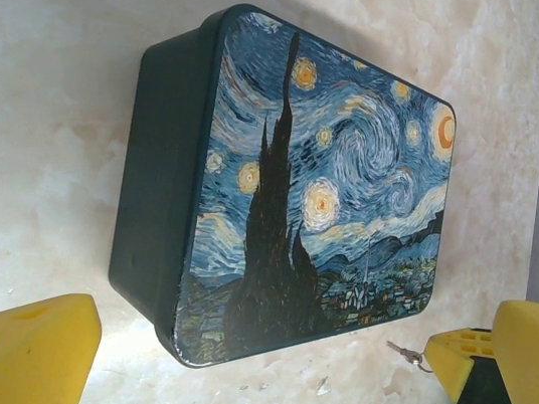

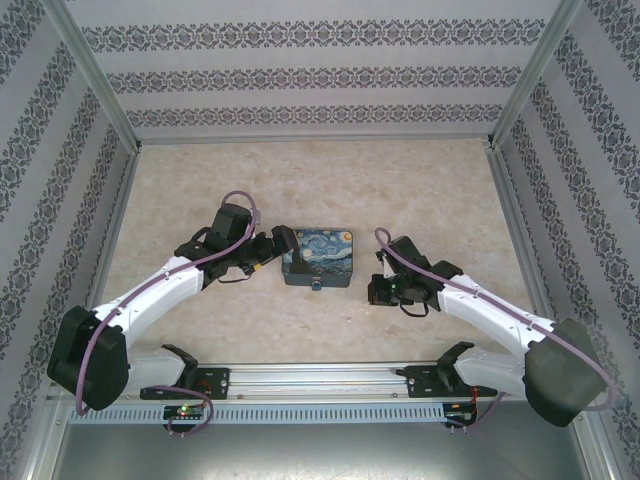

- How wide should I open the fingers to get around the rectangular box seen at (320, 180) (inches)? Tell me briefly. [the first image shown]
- About 5.0 in across.
